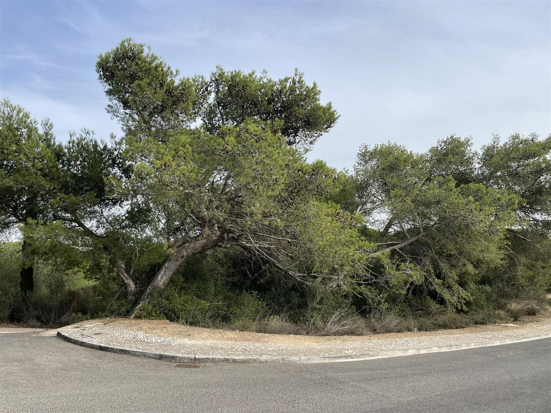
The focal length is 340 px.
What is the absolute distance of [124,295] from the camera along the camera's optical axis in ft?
40.7

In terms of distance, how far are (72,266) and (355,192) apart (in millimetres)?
12843

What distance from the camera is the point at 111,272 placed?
13.4m

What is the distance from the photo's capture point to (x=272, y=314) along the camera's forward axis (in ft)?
46.2

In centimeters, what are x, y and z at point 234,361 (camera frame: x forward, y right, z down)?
(677, -82, 313)

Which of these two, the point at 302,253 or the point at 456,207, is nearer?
the point at 302,253

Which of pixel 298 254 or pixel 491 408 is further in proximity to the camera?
pixel 298 254

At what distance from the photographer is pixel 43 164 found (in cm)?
1075

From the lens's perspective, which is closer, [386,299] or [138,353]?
[138,353]

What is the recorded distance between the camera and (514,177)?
16.6 m

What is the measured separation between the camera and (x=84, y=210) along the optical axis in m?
11.5

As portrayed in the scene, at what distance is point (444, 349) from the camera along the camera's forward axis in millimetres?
9070

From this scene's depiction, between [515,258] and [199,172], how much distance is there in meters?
17.5

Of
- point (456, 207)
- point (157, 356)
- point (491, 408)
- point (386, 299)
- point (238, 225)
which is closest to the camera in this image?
point (491, 408)

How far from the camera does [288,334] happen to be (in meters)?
10.4

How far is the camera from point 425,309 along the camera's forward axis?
54.9 ft

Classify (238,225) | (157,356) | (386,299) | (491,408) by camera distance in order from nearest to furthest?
(491,408)
(157,356)
(238,225)
(386,299)

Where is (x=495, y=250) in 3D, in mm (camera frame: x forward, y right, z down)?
(13961, 9175, 1823)

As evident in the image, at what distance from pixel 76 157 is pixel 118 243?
3.37 meters

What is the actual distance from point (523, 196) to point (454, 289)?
6497 millimetres

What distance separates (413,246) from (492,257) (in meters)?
3.53

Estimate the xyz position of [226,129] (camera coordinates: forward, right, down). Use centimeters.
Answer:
(1011, -148, -232)

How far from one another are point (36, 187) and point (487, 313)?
1927 centimetres
